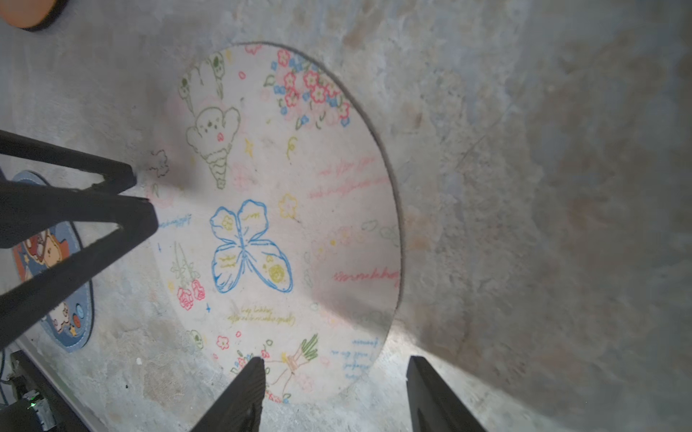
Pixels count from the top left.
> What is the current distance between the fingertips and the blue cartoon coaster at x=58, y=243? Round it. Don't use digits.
Thirty-two centimetres
